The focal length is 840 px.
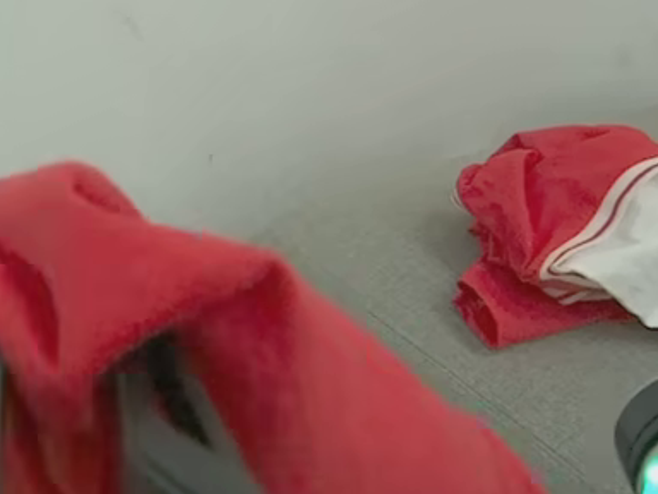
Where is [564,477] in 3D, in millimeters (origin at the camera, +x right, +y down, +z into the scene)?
(128, 132, 539)

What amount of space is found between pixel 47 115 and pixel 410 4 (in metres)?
0.465

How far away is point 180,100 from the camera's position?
0.872m

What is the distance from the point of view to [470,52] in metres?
1.162

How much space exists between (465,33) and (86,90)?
21.01 inches

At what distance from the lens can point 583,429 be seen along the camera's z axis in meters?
0.563

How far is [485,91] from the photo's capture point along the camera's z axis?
1.228 metres

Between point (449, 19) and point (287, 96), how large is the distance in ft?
0.793

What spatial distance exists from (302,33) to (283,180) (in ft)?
0.608

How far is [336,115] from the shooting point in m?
1.052

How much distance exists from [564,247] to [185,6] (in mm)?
421

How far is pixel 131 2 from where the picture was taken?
76.8 cm

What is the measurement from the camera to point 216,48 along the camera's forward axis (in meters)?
0.869

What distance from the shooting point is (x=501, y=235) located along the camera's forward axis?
2.034ft

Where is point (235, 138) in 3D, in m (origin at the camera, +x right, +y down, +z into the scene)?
(-0.101, -0.123, 0.956)

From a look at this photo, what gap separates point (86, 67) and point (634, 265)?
473 millimetres

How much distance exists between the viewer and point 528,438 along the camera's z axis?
21.87 inches

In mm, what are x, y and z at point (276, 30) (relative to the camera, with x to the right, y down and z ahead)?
(-54, -230, 915)
